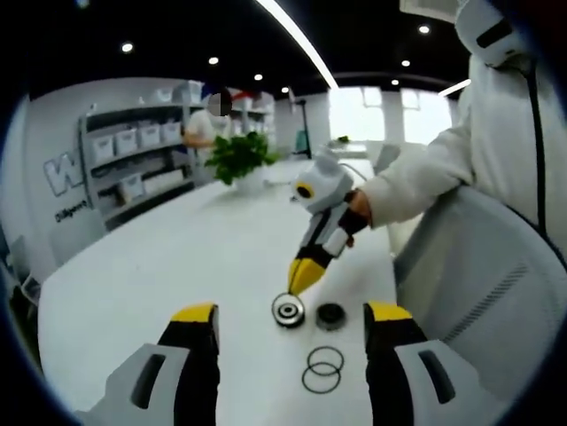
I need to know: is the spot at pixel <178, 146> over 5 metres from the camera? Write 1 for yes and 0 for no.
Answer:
0
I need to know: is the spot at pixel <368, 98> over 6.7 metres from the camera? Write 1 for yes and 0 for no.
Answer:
0
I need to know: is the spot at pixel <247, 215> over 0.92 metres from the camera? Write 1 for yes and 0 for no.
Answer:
0
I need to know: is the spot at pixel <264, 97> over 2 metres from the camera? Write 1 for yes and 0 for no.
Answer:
1
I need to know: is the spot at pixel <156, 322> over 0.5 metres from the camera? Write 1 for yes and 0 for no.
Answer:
0
